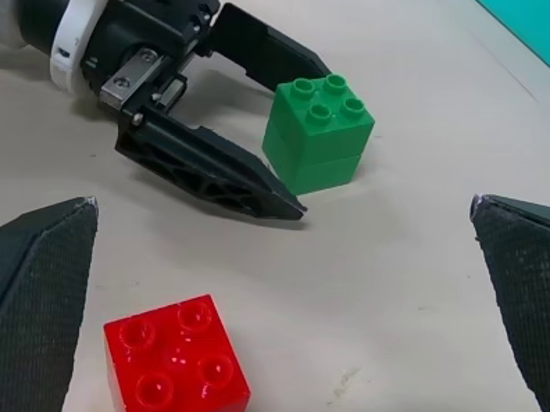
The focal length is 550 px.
Along the viewing direction, how far away is pixel (215, 74)? Reply in plain English.
Answer: The picture puts pixel (215, 74) at a depth of 26.6 centimeters.
How far from the green cube at (318, 132) is the red cube at (177, 382)? Reply in plain English.
Answer: The 3D distance between the red cube at (177, 382) and the green cube at (318, 132) comes to 10.5 centimeters.
what depth is the red cube at (177, 382) at
Reply in plain English.
Answer: The estimated depth of the red cube at (177, 382) from the camera is 13.2 centimeters.
Give me the range from the camera to the green cube at (318, 132). Reply in plain English.
Answer: Looking through the camera, the green cube at (318, 132) is about 20.1 centimeters away.
